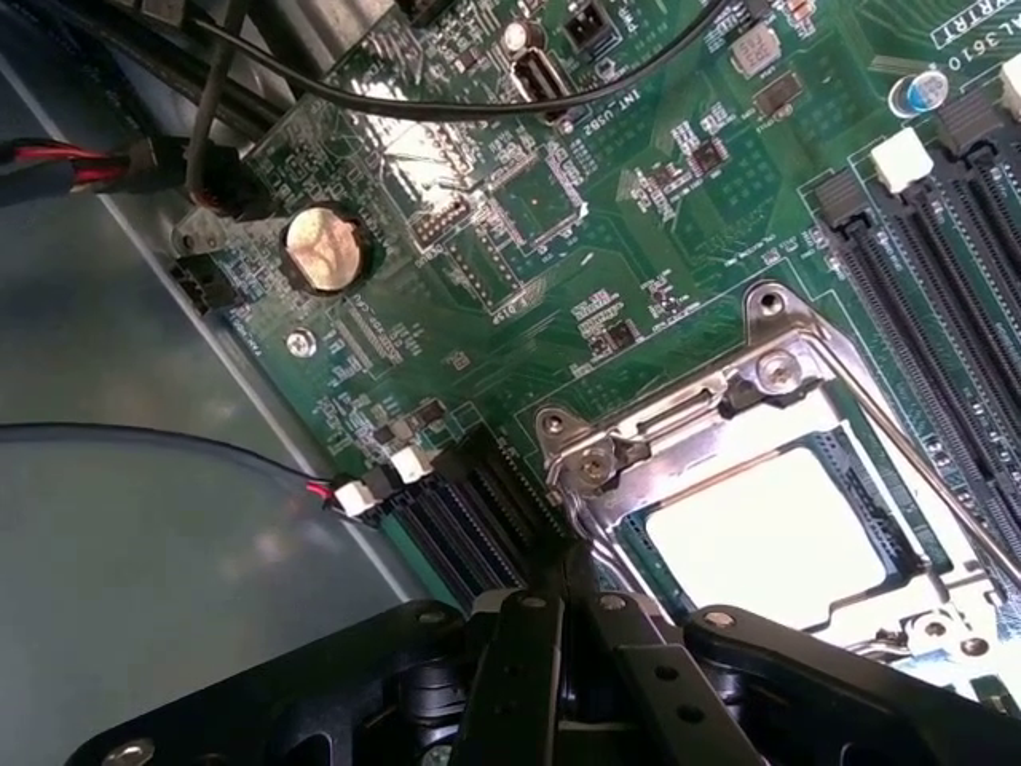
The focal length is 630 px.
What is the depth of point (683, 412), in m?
0.14
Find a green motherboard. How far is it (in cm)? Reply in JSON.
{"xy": [527, 222], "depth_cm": 14.2}
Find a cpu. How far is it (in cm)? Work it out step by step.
Position in the image: (768, 536)
Edge pixels: (686, 594), (851, 507)
Size in pixels = sqrt((851 - 686)^2 + (594 - 507)^2) = 187 px
True size ≈ 4.3 cm
Depth = focal length * true size / size in pixels = 630 * 4.3 / 187 = 14.5 cm
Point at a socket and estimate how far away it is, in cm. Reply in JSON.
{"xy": [780, 481], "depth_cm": 13.8}
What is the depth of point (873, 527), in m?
0.14
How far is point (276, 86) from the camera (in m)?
0.16
